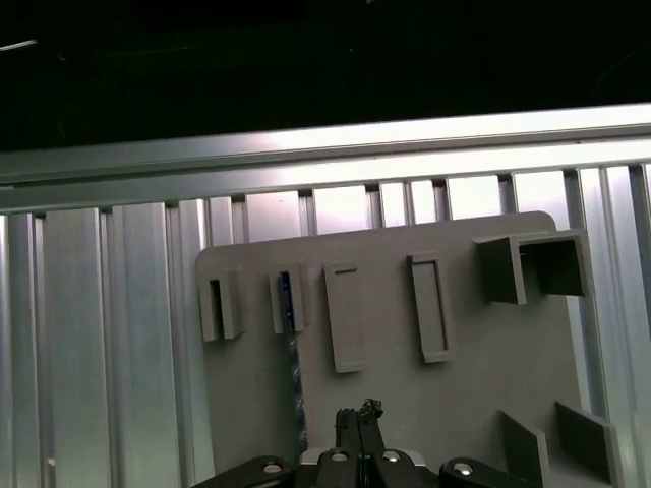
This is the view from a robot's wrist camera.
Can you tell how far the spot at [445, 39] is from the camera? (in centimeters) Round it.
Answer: 97 cm
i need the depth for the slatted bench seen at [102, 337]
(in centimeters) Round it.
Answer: 23 cm
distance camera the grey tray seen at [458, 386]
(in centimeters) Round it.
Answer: 22 cm
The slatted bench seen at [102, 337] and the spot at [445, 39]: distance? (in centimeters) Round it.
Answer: 102 cm
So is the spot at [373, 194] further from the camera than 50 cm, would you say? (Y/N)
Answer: N
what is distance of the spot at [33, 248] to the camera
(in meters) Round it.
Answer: 0.23 m
